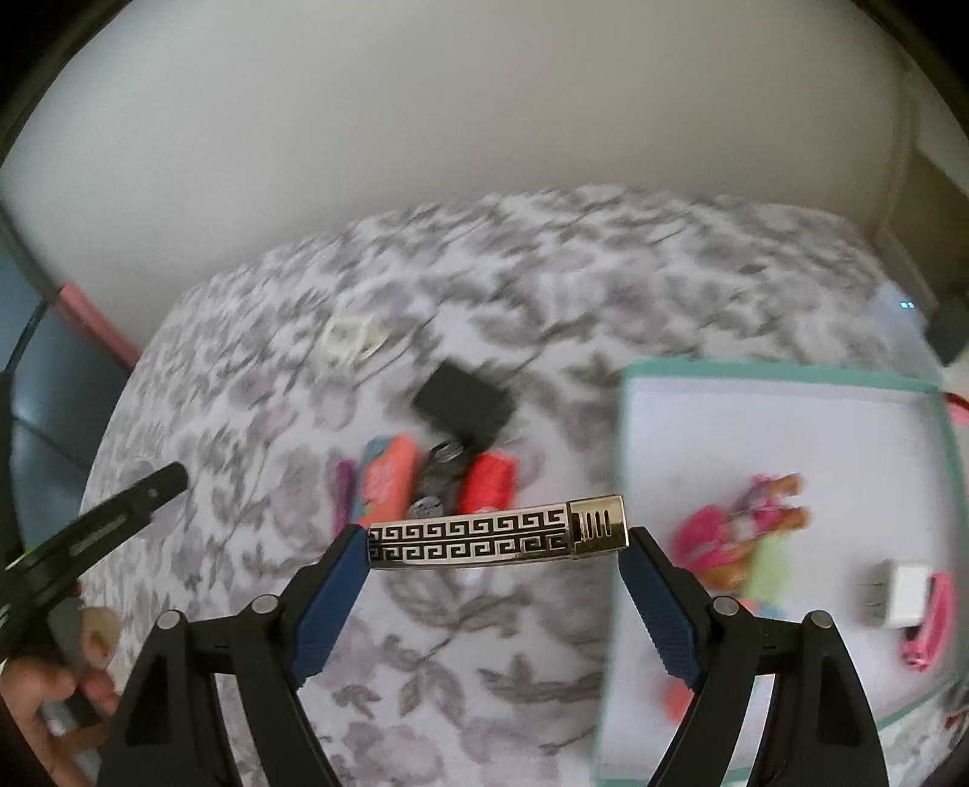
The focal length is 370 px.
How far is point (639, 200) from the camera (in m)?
0.32
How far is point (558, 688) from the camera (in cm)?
15.7
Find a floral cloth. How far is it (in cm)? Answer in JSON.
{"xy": [452, 676], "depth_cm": 17.3}
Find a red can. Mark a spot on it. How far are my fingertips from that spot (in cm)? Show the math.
Where the fingertips would meet: pixel (494, 529), depth ~ 12.9 cm
Red can: pixel (489, 485), depth ~ 20.0 cm
Ahead = object depth - fingertip depth = 20.0 - 12.9 = 7.1 cm
Right of the fingertips ~ -0.2 cm
Down from the fingertips ~ -0.5 cm
Total distance = sqrt(ahead**2 + right**2 + down**2) = sqrt(7.1**2 + (-0.2)**2 + (-0.5)**2) = 7.1 cm
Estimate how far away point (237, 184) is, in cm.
41.5
